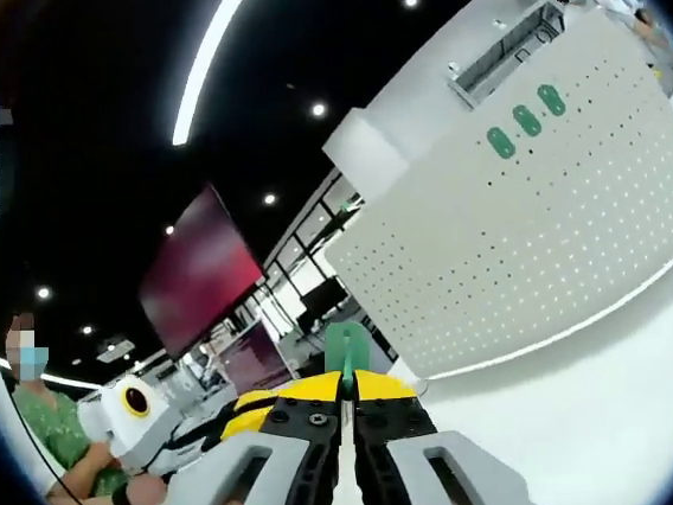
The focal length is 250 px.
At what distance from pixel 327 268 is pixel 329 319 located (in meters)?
2.035

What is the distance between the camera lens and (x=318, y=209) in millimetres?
4388

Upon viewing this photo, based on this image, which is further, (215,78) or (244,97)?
(244,97)

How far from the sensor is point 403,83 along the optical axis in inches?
92.63

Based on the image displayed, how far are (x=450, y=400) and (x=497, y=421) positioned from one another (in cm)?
13.1

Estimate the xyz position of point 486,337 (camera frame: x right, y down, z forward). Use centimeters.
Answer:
(26.0, 14.8, 36.3)

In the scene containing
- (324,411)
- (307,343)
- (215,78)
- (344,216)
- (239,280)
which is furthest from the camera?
(344,216)

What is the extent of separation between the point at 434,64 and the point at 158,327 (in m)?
3.218

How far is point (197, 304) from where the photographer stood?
70.2 centimetres

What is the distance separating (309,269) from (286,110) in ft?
10.451

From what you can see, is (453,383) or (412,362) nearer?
(453,383)

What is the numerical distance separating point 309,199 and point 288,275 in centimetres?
192.5

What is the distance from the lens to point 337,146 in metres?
2.891

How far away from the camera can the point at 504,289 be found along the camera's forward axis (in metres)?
0.320

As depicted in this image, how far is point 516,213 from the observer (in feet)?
0.901

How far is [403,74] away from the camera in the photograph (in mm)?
2302

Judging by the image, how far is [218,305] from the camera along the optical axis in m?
0.678

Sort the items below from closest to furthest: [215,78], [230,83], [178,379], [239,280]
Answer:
[239,280], [215,78], [230,83], [178,379]

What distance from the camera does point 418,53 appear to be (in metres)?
2.084

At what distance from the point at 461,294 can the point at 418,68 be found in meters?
2.898

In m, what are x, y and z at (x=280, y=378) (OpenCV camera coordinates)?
(-0.182, 0.398, 0.709)

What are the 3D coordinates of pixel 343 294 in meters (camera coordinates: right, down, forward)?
(0.082, 0.538, 3.175)

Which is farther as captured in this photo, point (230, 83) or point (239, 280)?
point (230, 83)
